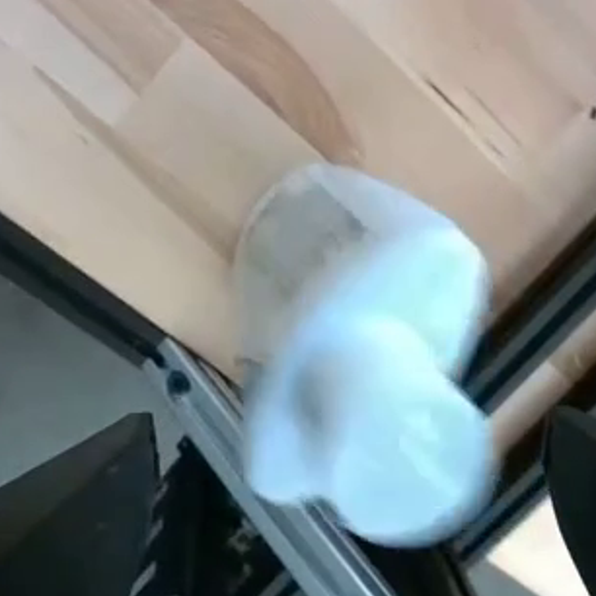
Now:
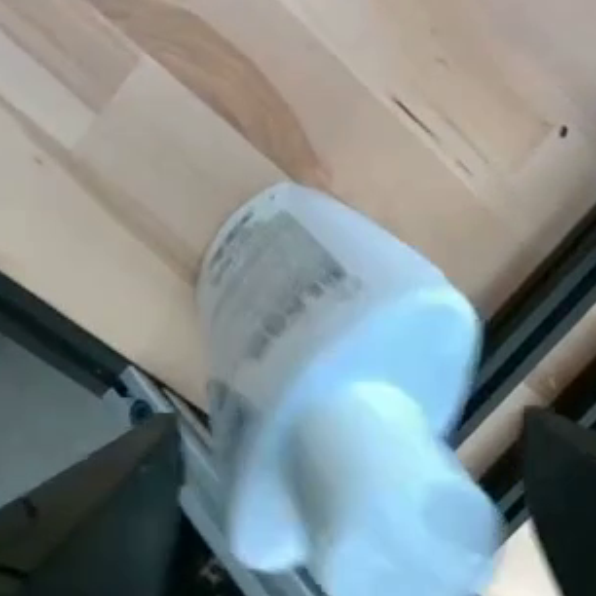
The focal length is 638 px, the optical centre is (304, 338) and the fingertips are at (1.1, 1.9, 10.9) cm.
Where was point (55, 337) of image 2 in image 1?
[95, 308]
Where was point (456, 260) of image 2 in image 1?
[487, 239]
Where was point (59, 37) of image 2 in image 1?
[105, 20]
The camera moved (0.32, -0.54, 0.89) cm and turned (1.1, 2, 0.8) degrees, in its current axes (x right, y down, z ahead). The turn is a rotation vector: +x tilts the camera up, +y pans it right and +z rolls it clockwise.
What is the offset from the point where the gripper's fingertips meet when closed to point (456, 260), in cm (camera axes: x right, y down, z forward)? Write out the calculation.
Same point in image 1: (487, 239)
Lens distortion: small
With the camera's turn undone = (487, 239) rotated by (-1.1, -2, -0.8) degrees = (461, 250)
Shift in y = 250 - 260 = -10 px
Pixels from centre = 250 - 338 = -88 px
Depth = (focal length * move down - pixels from centre * move ahead) / shift = (638 * (-0.54) - (-88) * 0.89) / (-10) = (-344.52 - (-78.32)) / (-10) = -266.2 / (-10) = 26.6 cm
Right of the camera = (x - centre x) * depth / focal length = (456 - 304) * 26.6 / 638 = 6.3 cm
Down from the camera = (y - centre y) * depth / focal length = (260 - 338) * 26.6 / 638 = -3.3 cm
Offset = (right, down, depth) - fingertips = (6.3, -3.3, 26.6) - (1.1, 1.9, 10.9) = (5.2, -5.2, 15.7) cm
Between the fingers? no
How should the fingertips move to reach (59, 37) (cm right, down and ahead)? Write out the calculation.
Same point in image 1: (105, 20)
Lens distortion: small
With the camera's turn undone = (105, 20) rotated by (-1.1, -2, -0.8) degrees = (78, 35)
Shift in x = 78 - 59 = 19 px
Pixels from centre = 78 - 304 = -226 px
Depth = (focal length * move right - pixels from centre * move ahead) / shift = (638 * 0.32 - (-226) * 0.89) / 19 = (204.16 - (-201.14)) / 19 = 405.3 / 19 = 21.3 cm
Right of the camera ≈ -8.3 cm
Down from the camera ≈ -10.2 cm
Offset = (right, down, depth) - fingertips = (-8.3, -10.2, 21.3) - (1.1, 1.9, 10.9) = (-9.4, -12.1, 10.4) cm
Between the fingers? no
